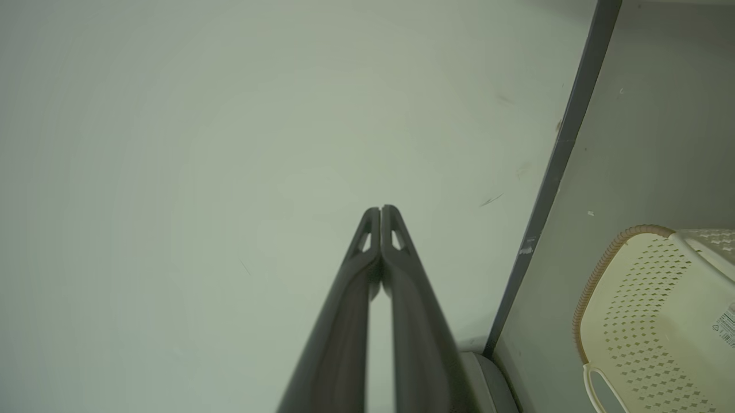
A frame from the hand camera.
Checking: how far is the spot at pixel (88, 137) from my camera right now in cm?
Around 40.1 centimeters
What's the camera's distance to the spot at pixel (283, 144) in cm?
Around 44.2 centimeters
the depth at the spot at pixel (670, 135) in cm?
Around 37.6 centimeters
